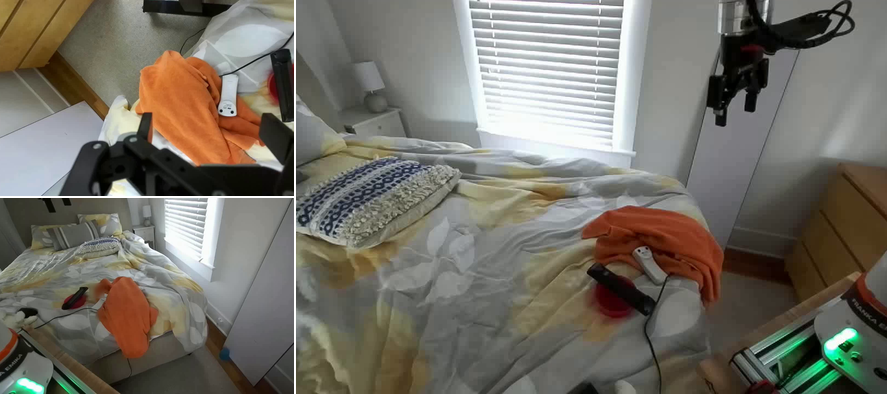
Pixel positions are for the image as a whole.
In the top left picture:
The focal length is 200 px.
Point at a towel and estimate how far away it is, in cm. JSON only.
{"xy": [179, 103], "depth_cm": 60.6}
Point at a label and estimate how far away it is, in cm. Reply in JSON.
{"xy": [227, 106], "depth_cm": 61.6}
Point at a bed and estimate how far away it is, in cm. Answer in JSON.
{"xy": [253, 41], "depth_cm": 58.8}
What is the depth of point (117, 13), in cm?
137.3
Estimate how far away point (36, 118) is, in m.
1.23
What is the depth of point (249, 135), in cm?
61.9
